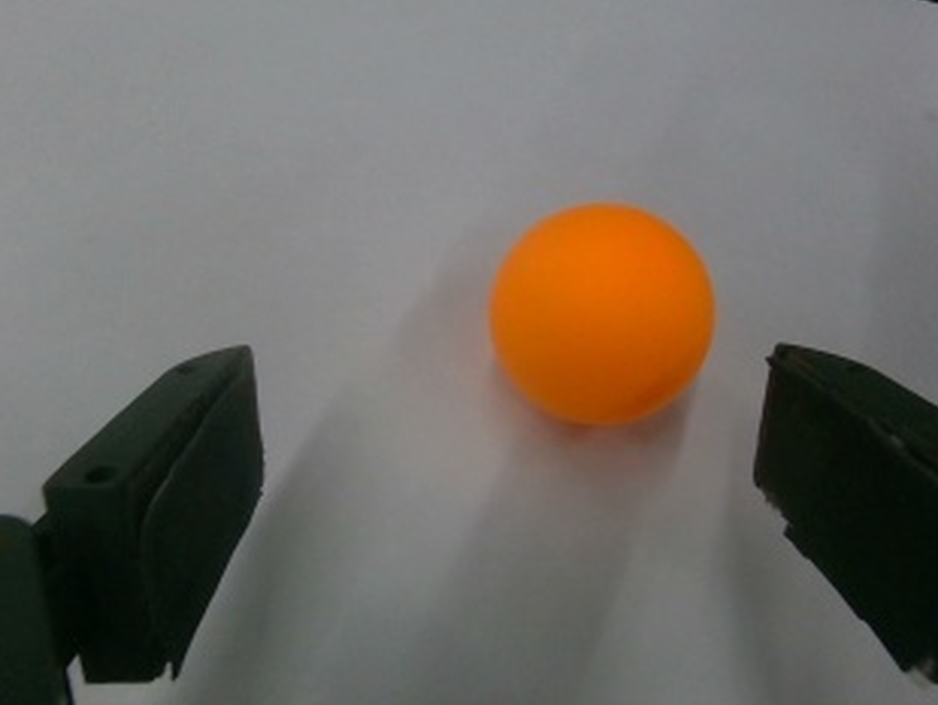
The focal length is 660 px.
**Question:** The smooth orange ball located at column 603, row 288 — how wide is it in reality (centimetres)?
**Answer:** Approximately 3.7 centimetres

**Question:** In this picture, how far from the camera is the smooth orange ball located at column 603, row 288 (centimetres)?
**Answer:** Approximately 10.4 centimetres

